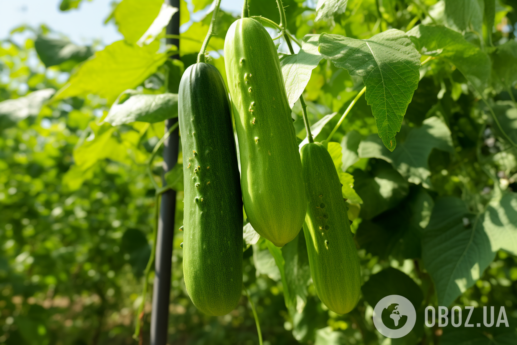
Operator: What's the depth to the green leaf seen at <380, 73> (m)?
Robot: 0.353 m.
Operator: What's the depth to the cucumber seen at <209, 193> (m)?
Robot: 0.355 m.
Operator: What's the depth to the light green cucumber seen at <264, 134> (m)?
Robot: 0.336 m.
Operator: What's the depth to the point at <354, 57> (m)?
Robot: 0.368 m.
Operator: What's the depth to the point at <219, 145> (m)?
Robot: 0.370 m.
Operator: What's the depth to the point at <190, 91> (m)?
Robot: 0.384 m.
